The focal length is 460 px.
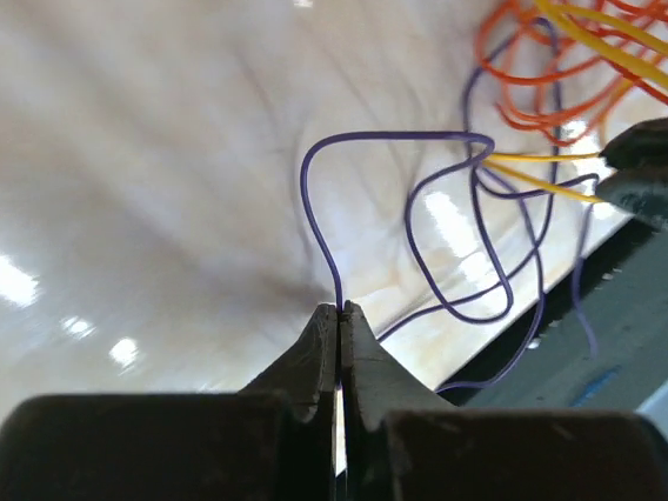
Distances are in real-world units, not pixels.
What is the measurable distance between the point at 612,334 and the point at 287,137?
197mm

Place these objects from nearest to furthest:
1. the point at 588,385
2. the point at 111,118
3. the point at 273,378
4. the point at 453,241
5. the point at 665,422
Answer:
the point at 273,378
the point at 111,118
the point at 453,241
the point at 588,385
the point at 665,422

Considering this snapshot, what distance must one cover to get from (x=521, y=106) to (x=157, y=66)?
4.41 inches

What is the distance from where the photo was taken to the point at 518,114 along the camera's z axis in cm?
15.1

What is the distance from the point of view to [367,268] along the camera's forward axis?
0.154 metres

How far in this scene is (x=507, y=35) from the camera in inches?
5.42

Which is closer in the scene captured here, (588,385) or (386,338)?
(386,338)

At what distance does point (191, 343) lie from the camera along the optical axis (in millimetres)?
140

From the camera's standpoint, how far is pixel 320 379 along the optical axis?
0.281 ft

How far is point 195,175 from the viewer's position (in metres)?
0.120

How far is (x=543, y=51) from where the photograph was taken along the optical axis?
145 millimetres

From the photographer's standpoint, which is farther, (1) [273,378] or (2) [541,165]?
(2) [541,165]

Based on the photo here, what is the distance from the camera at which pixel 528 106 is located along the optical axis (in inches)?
5.97

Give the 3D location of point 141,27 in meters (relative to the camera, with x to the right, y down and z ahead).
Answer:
(-0.042, -0.049, 0.102)

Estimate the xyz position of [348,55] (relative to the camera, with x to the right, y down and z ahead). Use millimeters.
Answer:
(4, -51, 122)

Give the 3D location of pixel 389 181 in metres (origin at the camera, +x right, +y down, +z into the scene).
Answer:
(0.017, -0.021, 0.143)

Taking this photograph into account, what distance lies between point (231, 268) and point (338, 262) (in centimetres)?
3.4

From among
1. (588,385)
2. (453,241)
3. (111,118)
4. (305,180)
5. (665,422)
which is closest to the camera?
(111,118)

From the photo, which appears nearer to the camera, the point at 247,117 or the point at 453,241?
the point at 247,117

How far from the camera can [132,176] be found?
0.114m

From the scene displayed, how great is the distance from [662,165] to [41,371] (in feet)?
0.502

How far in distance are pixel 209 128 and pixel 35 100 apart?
0.037 m

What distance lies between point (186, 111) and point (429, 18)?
0.070 meters
